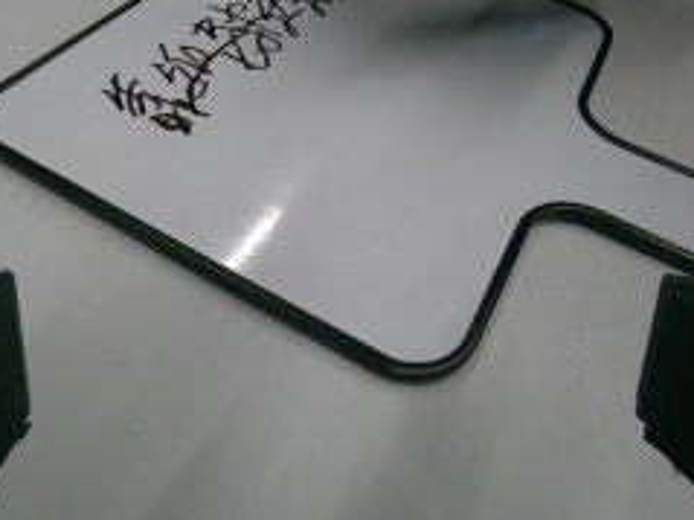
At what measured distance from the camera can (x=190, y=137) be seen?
7.46 inches

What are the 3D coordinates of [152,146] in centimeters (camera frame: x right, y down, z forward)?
(-5.9, -3.4, 18.4)

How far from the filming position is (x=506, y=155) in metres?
0.210

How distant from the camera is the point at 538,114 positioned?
22.6 cm

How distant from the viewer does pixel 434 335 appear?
0.162m

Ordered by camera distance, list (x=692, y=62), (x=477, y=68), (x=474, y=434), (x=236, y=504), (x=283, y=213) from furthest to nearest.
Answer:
(x=692, y=62) → (x=477, y=68) → (x=283, y=213) → (x=474, y=434) → (x=236, y=504)

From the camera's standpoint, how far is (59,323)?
0.146m

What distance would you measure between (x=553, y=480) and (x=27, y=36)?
215 millimetres

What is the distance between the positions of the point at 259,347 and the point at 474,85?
0.132 meters

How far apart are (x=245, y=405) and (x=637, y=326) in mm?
108

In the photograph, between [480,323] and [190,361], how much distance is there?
0.243 ft

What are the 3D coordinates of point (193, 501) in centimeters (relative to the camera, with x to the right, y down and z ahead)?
(-3.2, 5.0, 12.8)

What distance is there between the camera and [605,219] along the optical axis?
197 millimetres

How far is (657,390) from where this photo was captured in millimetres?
88

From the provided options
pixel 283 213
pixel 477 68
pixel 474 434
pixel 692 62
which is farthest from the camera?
pixel 692 62

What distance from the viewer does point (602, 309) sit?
18.0cm

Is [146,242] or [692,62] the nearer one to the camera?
[146,242]

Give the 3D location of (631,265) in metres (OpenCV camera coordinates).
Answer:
(0.082, 0.002, 0.193)

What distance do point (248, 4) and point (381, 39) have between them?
0.053 meters

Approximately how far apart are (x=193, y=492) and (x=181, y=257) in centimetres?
6.0

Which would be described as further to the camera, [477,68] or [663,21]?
[663,21]

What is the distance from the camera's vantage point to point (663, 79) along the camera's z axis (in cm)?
25.8
